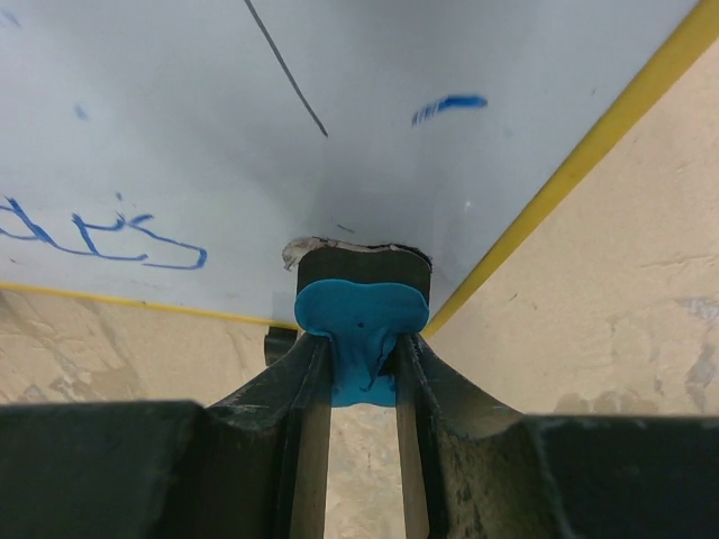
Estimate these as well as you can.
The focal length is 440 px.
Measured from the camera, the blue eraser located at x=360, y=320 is 4.8 inches away.
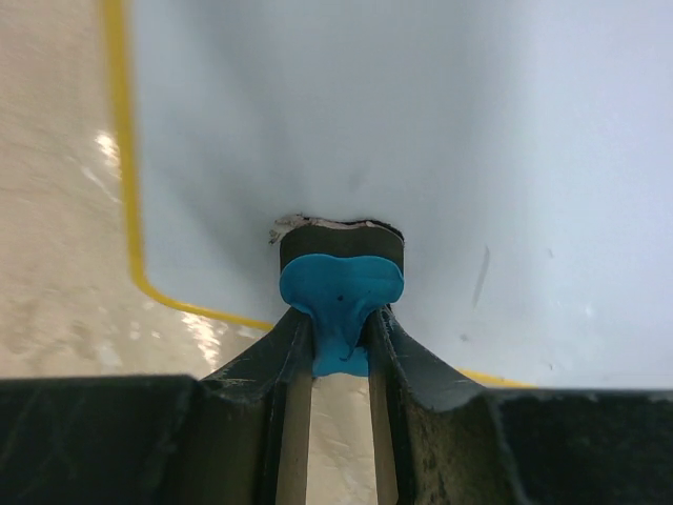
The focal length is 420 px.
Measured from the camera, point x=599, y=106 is 8.9 inches away.
